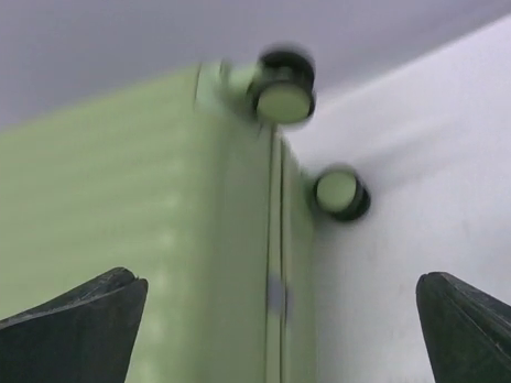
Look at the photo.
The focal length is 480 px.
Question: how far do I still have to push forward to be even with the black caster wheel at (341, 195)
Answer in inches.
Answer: 10.5 inches or so.

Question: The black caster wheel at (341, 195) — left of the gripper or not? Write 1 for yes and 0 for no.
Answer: 0

